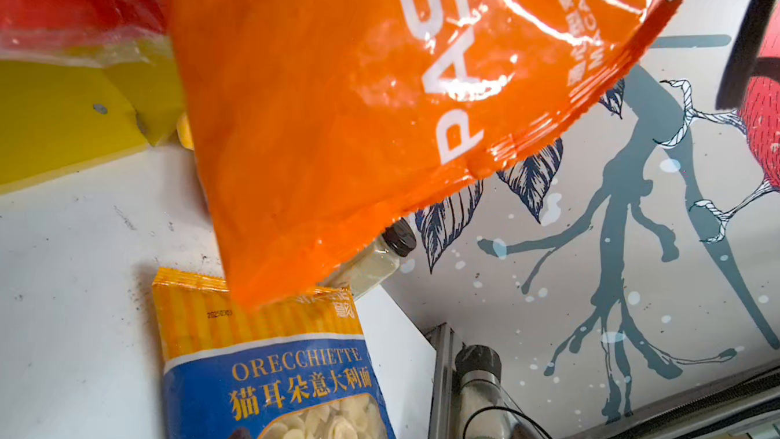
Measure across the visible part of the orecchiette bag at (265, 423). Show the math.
Actual size ≈ 15.5 cm
Edge pixels: (167, 433), (385, 413)
Size in pixels = √((385 - 167)² + (433 - 413)²) = 219 px
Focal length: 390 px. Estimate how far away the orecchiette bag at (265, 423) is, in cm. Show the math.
Depth = focal length · actual size / size in pixels = 390 · 15.5 / 219 = 27.6 cm
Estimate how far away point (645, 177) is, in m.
0.463
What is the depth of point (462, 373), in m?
0.505
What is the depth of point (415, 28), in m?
0.092
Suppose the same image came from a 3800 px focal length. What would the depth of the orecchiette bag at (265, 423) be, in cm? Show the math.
Depth = focal length · actual size / size in pixels = 3800 · 15.5 / 219 = 268.9 cm
